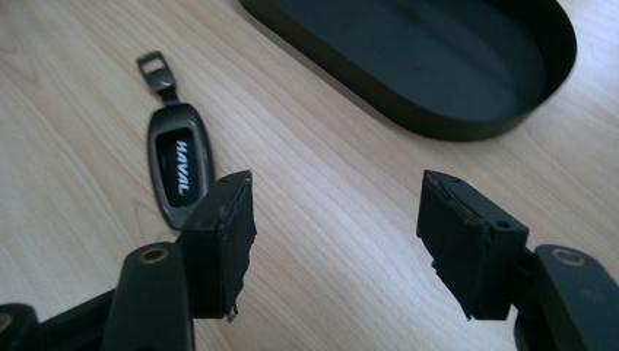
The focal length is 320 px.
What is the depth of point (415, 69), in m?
0.246
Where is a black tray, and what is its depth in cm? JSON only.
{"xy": [454, 63], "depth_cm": 24.7}
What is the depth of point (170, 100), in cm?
22.7
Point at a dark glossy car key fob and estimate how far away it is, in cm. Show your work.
Position in the image: (178, 148)
Endpoints: (147, 143), (206, 134)
Span in pixels = sqrt((206 - 147)**2 + (143 - 134)**2) = 60 px
True span ~ 3.9 cm
Distance from the camera = focal length * true span / span in pixels = 320 * 3.9 / 60 = 20.8 cm
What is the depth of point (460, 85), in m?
0.240
